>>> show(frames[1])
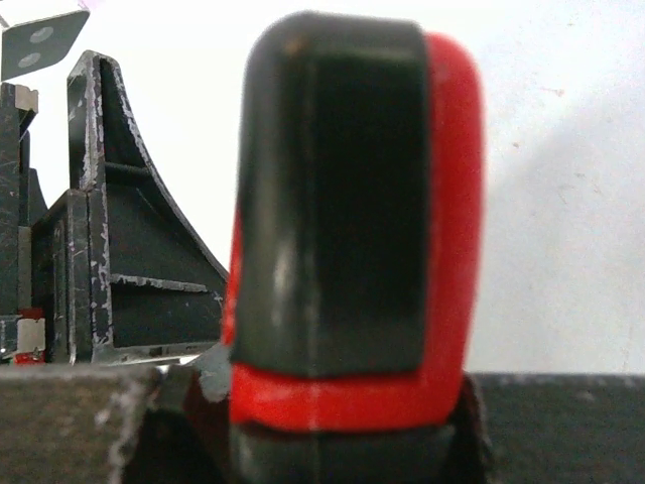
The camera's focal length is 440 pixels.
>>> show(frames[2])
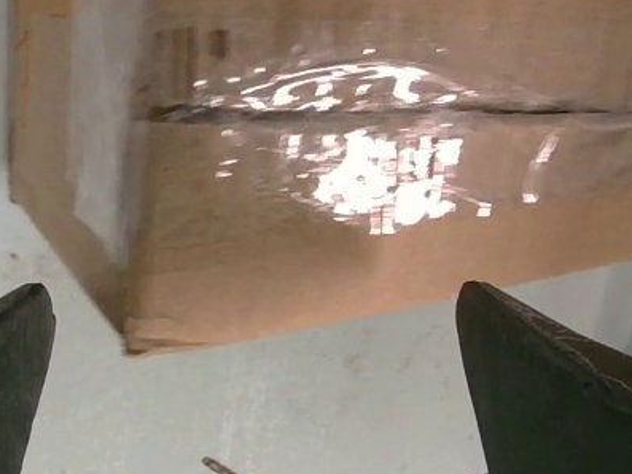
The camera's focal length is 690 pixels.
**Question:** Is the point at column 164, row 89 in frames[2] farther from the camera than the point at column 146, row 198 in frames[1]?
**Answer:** no

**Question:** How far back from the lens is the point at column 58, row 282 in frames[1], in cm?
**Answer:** about 12.9 centimeters

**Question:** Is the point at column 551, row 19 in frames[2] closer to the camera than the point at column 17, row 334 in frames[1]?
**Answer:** no

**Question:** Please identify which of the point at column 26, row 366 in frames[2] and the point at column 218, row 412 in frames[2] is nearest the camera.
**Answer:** the point at column 26, row 366 in frames[2]

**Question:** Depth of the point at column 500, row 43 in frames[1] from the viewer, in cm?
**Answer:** about 41.7 centimeters

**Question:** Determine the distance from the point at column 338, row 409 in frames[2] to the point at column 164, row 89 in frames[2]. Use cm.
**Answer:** about 27.7 centimeters

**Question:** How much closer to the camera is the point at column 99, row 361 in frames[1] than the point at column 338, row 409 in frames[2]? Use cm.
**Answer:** 24.5 centimeters

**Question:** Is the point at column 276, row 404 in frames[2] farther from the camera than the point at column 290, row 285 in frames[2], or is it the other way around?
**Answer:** the point at column 276, row 404 in frames[2]

